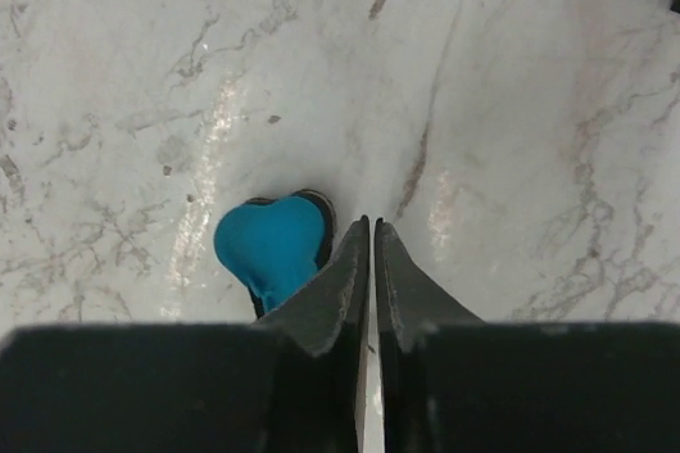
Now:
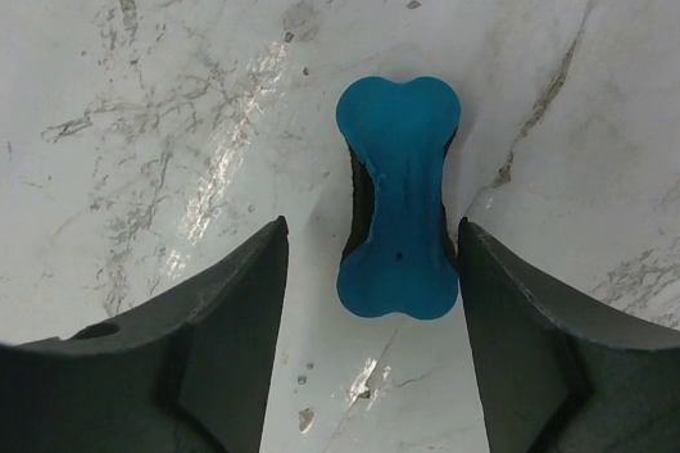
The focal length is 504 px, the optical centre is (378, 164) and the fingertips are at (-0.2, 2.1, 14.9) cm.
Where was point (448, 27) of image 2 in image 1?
[310, 133]
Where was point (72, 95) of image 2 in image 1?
out of view
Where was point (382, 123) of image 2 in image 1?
[259, 246]
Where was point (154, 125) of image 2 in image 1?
[61, 273]
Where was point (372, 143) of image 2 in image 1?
[253, 265]
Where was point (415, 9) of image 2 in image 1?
[276, 123]
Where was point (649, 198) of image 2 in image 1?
[525, 248]
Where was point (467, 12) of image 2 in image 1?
[324, 116]
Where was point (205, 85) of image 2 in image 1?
[100, 228]
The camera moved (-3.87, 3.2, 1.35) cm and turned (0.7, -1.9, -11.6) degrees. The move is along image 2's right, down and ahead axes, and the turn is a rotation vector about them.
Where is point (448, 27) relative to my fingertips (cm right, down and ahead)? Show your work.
Same point in image 1: (310, 133)
Lens distortion: small
With the camera's turn undone = (310, 133) rotated by (-0.7, 1.9, 11.6) degrees = (334, 128)
Disparity in x = 334 - 448 = -114 px
Pixels from centre = 334 - 378 = -44 px
Depth = (focal length * move right - pixels from centre * move ahead) / disparity = (504 * (-3.87) - (-44) * 1.35) / (-114) = (-1950.48 - (-59.4)) / (-114) = -1891.08 / (-114) = 16.6 cm
Right of the camera = (x - centre x) * depth / focal length = (448 - 378) * 16.6 / 504 = 2.3 cm
Down from the camera = (y - centre y) * depth / focal length = (27 - 164) * 16.6 / 504 = -4.5 cm
Offset = (right, down, depth) - fingertips = (2.3, -4.5, 16.6) - (-0.2, 2.1, 14.9) = (2.5, -6.6, 1.7) cm
Between the fingers? no
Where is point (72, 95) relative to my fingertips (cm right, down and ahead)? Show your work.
Same point in image 1: out of view, so can't triangulate
Depth: about 17.1 cm
Right of the camera = (x - centre x) * depth / focal length = (72 - 378) * 17.1 / 504 = -10.4 cm
Down from the camera = (y - centre y) * depth / focal length = (95 - 164) * 17.1 / 504 = -2.3 cm
Offset = (right, down, depth) - fingertips = (-10.4, -2.3, 17.1) - (-0.2, 2.1, 14.9) = (-10.2, -4.4, 2.2) cm
Between the fingers? no
